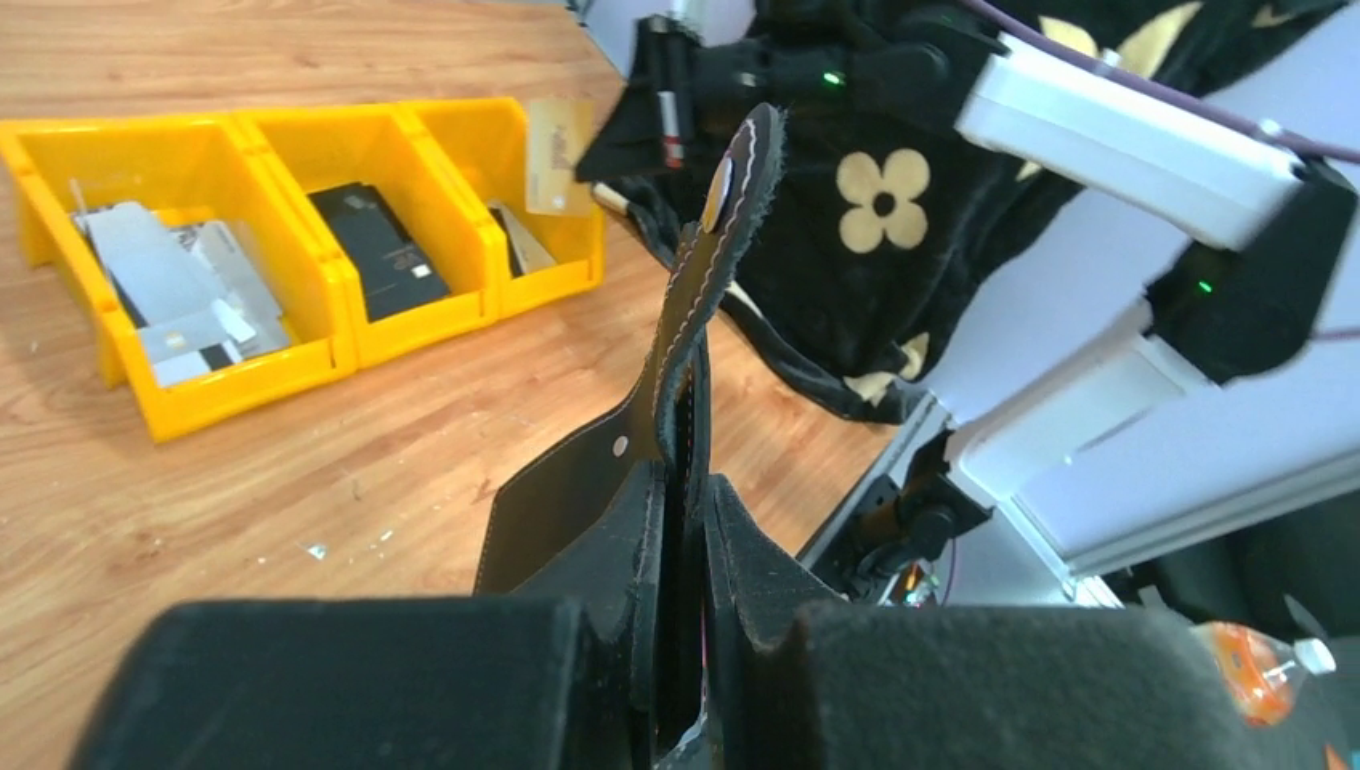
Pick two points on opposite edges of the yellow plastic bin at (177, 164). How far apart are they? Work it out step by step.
True size ≈ 18.3 cm
Edge pixels: (91, 121), (268, 400)
Apparent size = sqrt((268 - 91)^2 + (400 - 121)^2) = 330 px
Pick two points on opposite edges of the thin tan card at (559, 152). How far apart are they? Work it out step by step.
True size ≈ 8.5 cm
Edge pixels: (559, 100), (559, 214)
Apparent size = 214 - 100 = 114 px
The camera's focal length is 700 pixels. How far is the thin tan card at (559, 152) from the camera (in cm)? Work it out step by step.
Distance = focal length * true size / apparent size = 700 * 8.5 / 114 = 52.2 cm
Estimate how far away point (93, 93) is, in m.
0.48
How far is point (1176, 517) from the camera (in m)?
0.81
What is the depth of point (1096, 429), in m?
0.51
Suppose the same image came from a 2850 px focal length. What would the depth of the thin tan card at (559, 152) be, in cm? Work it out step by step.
Distance = focal length * true size / apparent size = 2850 * 8.5 / 114 = 212.5 cm
